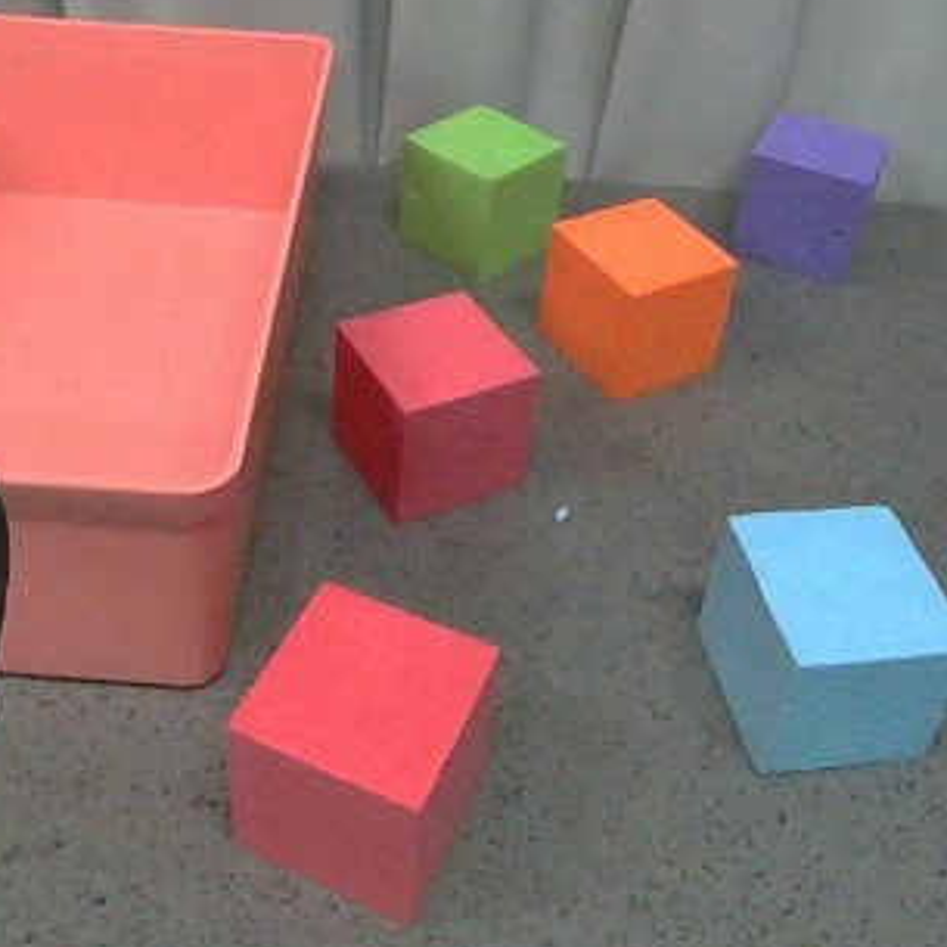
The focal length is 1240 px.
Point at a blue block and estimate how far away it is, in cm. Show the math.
Position in the image: (842, 653)
Edge pixels: (823, 509), (851, 762)
Span in the image = √((851 - 823)² + (762 - 509)²) = 255 px
Actual span ≈ 8.2 cm
Distance from the camera = focal length × actual span / span in the image = 1240 × 8.2 / 255 = 39.9 cm
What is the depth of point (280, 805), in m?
0.351
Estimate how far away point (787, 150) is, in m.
0.652
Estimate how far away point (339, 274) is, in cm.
64.9
